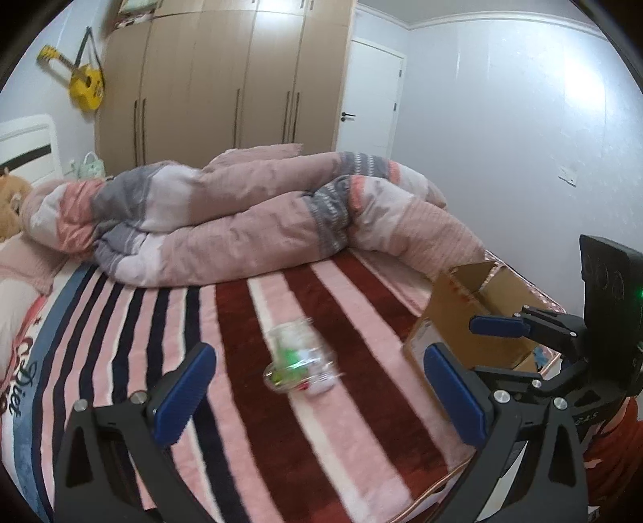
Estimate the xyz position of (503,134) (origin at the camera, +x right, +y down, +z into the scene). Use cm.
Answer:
(154.8, -116.2, 139.8)

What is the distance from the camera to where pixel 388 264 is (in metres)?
0.62

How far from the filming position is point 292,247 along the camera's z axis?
535mm

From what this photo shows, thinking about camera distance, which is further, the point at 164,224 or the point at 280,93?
the point at 280,93

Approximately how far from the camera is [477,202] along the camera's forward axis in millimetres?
1867

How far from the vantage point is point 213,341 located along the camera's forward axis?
371mm

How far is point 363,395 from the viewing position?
1.054ft

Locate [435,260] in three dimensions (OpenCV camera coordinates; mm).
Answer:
(259, -26, 513)

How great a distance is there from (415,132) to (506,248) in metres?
1.64

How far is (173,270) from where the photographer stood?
46.7cm

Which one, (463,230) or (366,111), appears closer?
(463,230)

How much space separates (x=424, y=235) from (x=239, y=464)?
53.1cm

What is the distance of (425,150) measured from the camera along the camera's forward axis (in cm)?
230.3

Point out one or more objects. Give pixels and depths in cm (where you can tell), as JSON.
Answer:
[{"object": "door", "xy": [370, 97], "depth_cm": 231.5}, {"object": "striped blanket", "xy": [241, 362], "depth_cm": 34.6}, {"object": "yellow guitar", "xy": [82, 83]}, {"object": "clear plastic bag", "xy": [299, 364]}, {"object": "open cardboard box", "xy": [454, 318], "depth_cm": 26.6}]

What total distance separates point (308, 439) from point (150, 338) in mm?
314

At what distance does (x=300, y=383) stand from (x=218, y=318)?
207mm

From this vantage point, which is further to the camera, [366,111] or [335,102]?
[366,111]

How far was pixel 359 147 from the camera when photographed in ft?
8.75
